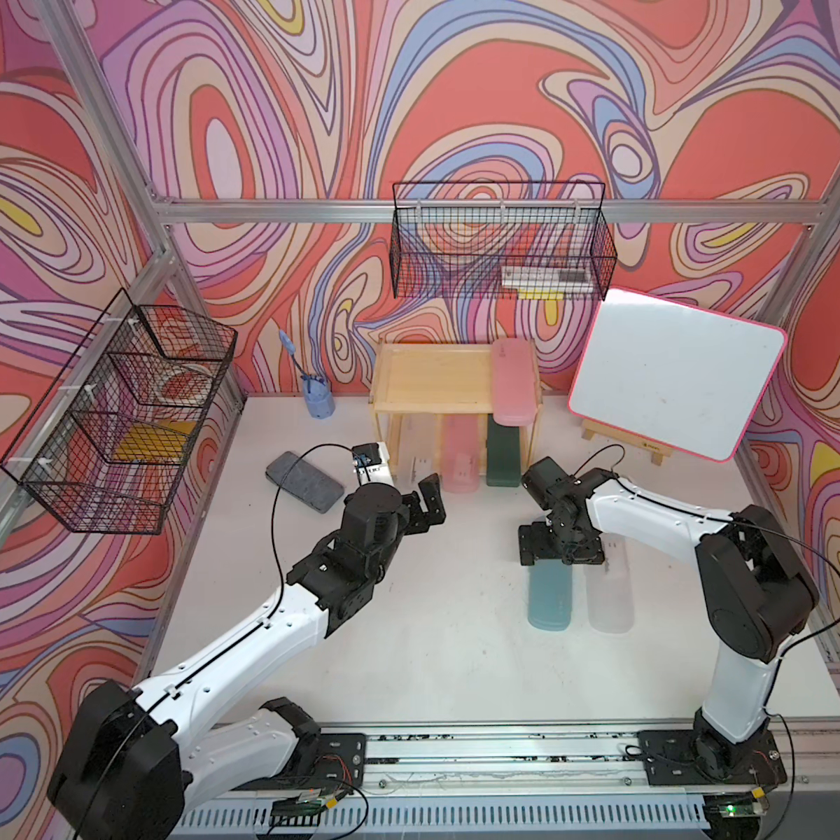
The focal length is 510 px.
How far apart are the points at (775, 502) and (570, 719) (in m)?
0.656
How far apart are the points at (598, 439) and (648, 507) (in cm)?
55.9
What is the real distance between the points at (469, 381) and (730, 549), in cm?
56.7
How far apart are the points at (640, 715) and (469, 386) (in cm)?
61.3
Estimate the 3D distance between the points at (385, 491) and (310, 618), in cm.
16.6
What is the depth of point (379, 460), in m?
0.701
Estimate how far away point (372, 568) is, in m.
0.628
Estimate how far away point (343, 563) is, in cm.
62.0
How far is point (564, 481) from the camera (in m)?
0.768
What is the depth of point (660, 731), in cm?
76.9
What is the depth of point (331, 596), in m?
0.568
